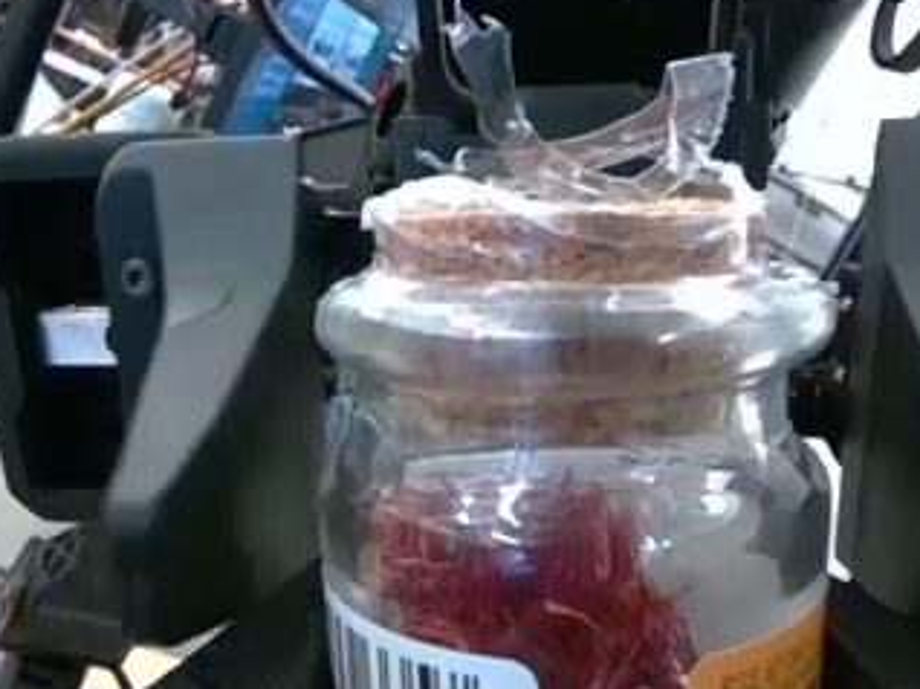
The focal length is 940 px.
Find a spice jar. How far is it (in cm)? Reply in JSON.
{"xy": [577, 496], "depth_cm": 6.0}
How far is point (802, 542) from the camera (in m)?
0.068
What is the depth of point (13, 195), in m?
0.137
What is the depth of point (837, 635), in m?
0.079
